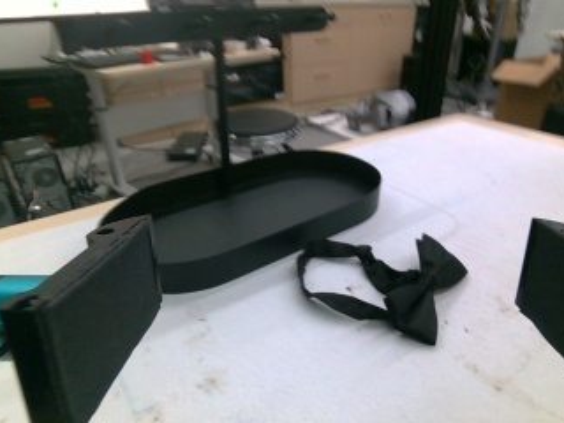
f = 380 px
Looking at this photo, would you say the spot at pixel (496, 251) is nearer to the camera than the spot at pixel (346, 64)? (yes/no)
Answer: yes
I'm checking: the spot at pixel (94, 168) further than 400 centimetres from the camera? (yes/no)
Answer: no
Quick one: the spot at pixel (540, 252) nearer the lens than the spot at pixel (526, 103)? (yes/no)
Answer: yes
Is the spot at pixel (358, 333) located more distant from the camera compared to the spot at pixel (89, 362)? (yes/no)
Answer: yes
